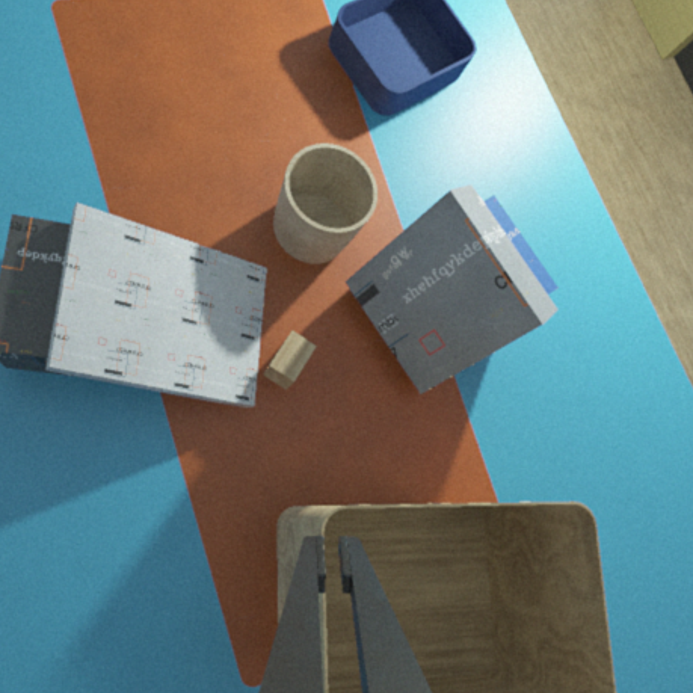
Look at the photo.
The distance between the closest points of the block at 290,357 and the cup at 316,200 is 8.5 cm.
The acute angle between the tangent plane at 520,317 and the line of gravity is 29°.
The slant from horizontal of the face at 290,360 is 0°.
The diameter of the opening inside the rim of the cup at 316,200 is 8.0 cm.
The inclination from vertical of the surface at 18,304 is 90°.
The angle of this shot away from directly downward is 24°.
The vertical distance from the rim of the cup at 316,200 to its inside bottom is 7.1 cm.
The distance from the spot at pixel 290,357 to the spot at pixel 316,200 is 18.4 cm.
